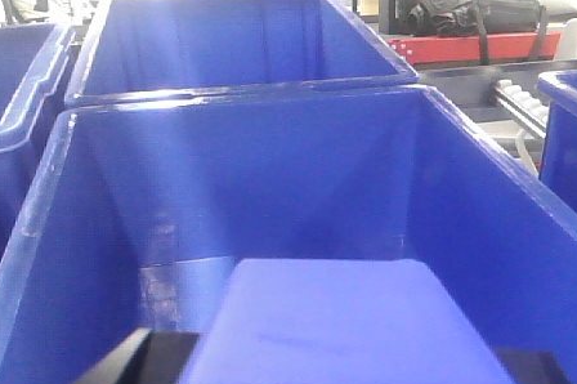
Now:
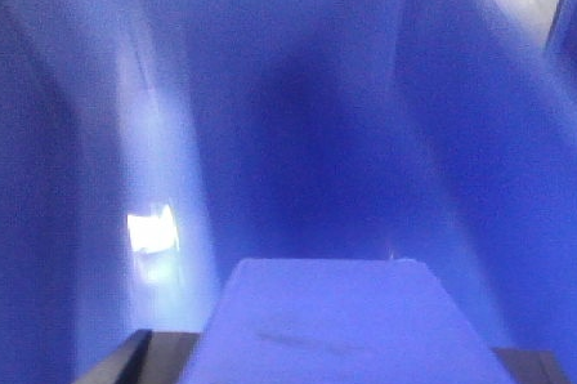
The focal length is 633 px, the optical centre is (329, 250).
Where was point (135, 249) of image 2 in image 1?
hidden
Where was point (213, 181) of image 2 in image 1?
hidden
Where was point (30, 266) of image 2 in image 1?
hidden
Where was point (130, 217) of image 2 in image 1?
hidden
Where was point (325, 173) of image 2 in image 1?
hidden
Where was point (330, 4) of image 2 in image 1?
[352, 176]
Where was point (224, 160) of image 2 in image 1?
hidden
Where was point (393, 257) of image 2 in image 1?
hidden
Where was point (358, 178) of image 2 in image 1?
hidden
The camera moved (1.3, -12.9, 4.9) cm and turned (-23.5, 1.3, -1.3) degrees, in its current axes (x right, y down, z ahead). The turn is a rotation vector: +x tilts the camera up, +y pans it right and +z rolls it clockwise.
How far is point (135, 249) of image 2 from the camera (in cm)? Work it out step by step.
Match in image 1: hidden, so can't triangulate
Depth ≈ 45.7 cm
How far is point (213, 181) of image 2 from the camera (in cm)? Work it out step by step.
Match in image 1: hidden, so can't triangulate
Depth ≈ 49.4 cm
